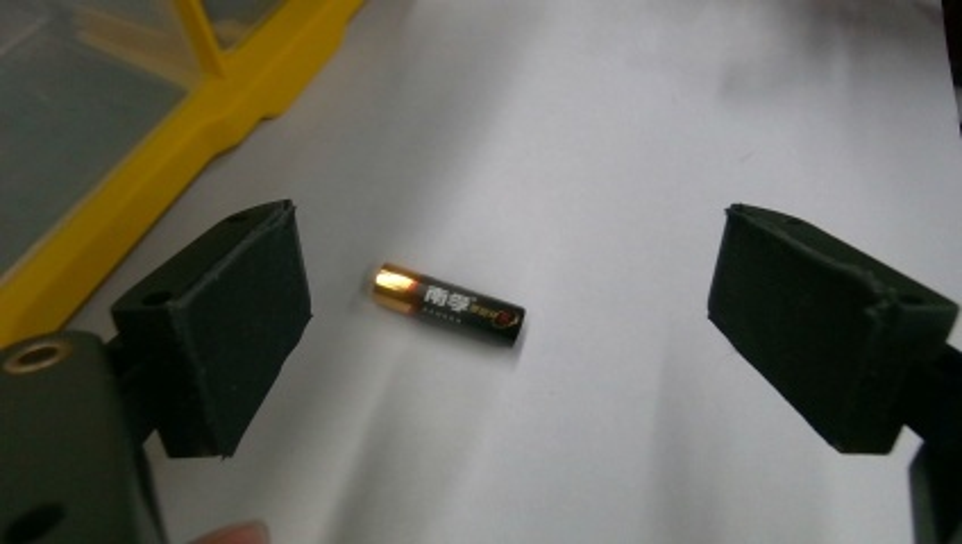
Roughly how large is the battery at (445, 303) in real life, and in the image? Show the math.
Physical size ≈ 5.0 cm
Edge pixels: (374, 280), (520, 329)
Size in the image = √((520 − 374)² + (329 − 280)²) = 154 px
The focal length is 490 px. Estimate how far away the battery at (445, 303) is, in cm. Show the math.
Distance from the camera = focal length × physical size / size in the image = 490 × 5.0 / 154 = 15.9 cm
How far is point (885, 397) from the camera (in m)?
0.07
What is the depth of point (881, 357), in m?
0.07
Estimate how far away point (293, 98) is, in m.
0.20
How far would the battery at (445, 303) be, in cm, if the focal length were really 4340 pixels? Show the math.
Distance from the camera = focal length × physical size / size in the image = 4340 × 5.0 / 154 = 140.9 cm
